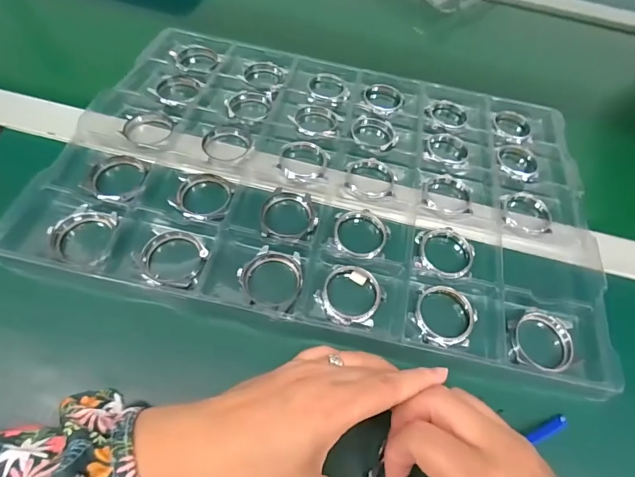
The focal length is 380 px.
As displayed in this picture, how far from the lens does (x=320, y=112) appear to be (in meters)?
0.400

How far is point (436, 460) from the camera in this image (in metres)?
0.182

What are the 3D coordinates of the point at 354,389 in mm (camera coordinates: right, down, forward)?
(20, 81, 204)

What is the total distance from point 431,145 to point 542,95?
50.8 cm

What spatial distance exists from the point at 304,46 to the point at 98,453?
678mm

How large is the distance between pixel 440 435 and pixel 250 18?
0.694 m

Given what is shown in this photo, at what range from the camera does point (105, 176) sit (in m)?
0.337

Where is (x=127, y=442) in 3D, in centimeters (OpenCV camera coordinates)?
(-8.8, 9.5, 18.4)

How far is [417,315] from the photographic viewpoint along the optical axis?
0.919 feet

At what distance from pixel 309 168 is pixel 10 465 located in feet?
0.899

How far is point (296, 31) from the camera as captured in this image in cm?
68.0

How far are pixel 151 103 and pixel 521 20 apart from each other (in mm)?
681

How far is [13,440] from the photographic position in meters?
0.190

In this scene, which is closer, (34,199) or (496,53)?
(34,199)

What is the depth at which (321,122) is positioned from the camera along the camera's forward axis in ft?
1.317

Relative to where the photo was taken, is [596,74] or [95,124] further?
[596,74]

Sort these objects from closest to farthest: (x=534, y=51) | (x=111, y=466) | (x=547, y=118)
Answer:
(x=111, y=466) → (x=547, y=118) → (x=534, y=51)

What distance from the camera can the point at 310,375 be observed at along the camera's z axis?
0.214m

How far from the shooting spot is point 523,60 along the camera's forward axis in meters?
0.728

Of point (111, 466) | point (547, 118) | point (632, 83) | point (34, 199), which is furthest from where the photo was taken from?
point (632, 83)

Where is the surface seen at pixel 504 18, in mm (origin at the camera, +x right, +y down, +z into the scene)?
(355, -418, 711)

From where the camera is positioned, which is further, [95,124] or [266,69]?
[266,69]

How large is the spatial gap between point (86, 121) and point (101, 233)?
114 mm
